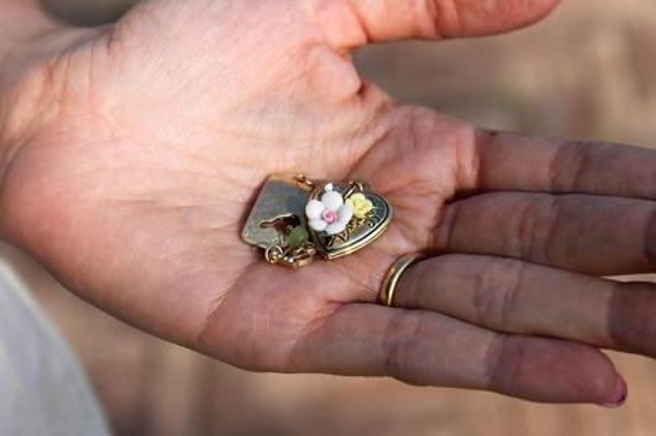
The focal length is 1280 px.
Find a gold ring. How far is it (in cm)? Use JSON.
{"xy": [397, 277], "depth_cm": 29.3}
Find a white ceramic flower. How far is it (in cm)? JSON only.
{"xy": [328, 213], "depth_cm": 31.0}
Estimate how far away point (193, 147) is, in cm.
32.7
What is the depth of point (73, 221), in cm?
31.2
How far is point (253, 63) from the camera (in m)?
0.337
